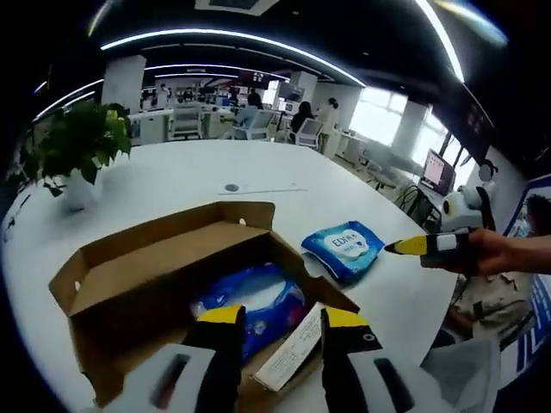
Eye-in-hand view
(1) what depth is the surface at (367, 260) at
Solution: approx. 32.2 cm
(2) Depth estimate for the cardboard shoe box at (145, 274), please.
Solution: approx. 14.9 cm
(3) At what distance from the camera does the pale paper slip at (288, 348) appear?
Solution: approx. 14.8 cm
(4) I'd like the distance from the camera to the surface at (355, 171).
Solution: approx. 366.4 cm
